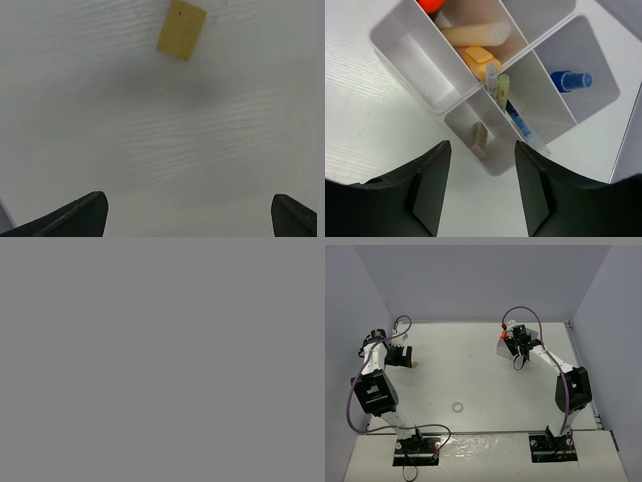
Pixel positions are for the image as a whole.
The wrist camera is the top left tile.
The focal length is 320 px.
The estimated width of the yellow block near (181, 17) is 0.9 in.
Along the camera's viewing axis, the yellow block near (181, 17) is 7.7 in out.
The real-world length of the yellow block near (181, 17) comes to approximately 1.3 in.
